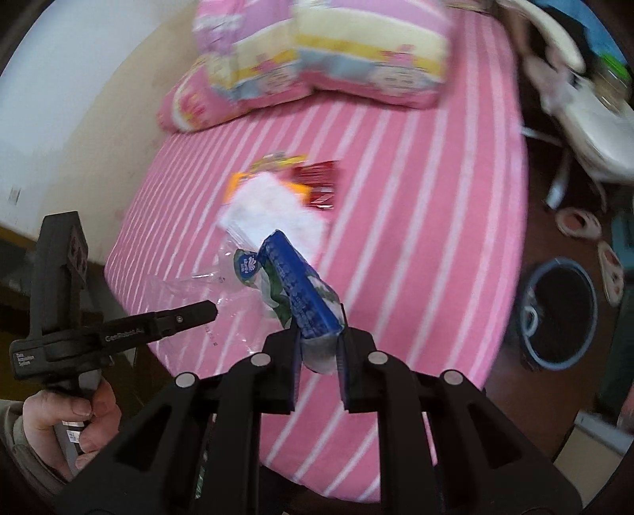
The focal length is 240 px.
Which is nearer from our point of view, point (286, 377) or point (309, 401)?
point (286, 377)

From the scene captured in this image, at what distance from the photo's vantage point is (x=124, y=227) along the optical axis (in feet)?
2.96

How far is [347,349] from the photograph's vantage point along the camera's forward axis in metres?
0.08

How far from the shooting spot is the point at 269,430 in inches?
14.17

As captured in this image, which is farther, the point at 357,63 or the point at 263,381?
the point at 357,63

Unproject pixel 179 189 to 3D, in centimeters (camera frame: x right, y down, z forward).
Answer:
(-46.8, -22.1, 71.5)

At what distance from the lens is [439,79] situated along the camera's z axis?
12.98 inches

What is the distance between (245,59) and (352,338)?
0.57 m

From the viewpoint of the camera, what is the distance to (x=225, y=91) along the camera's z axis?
0.50 meters

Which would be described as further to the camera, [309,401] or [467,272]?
[309,401]

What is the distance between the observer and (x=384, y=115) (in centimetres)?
45.8

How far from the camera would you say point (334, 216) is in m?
0.44

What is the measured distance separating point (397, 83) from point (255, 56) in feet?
0.97

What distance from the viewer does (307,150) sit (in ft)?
1.69

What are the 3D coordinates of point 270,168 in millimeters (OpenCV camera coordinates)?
(-93, -170, 452)

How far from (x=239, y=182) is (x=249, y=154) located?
22.3 centimetres

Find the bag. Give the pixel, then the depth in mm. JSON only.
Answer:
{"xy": [190, 289], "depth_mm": 543}

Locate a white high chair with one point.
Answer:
[587,111]

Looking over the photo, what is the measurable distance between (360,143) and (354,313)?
0.34 metres
